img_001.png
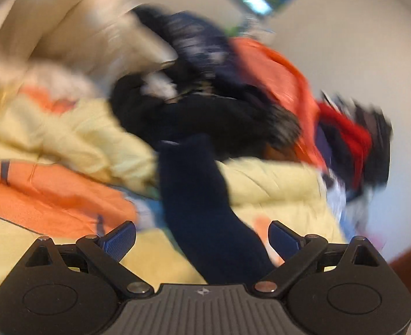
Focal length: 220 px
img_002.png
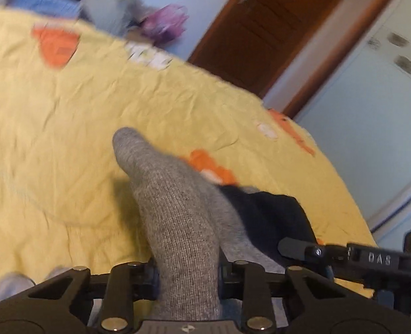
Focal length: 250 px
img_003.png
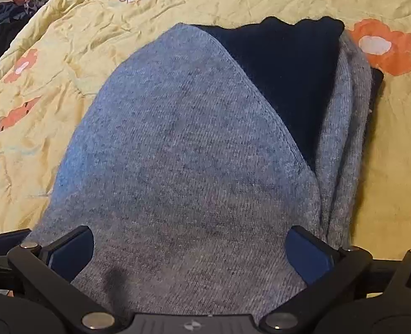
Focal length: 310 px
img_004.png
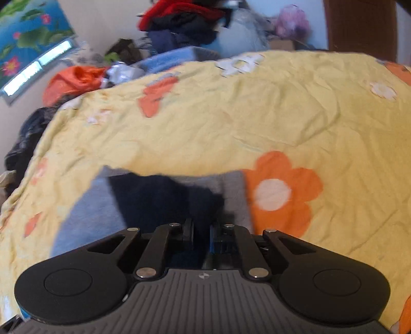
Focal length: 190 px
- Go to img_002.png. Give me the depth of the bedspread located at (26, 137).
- Somewhere near 0.183 meters.
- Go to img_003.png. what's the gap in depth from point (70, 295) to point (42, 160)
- About 0.218 meters.
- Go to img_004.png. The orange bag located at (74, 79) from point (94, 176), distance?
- Close to 0.689 meters.
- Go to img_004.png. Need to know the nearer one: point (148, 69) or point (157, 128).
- Looks like point (157, 128).
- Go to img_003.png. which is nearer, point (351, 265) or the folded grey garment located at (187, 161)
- Point (351, 265) sits closer.
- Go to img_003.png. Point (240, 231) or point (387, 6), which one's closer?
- point (240, 231)
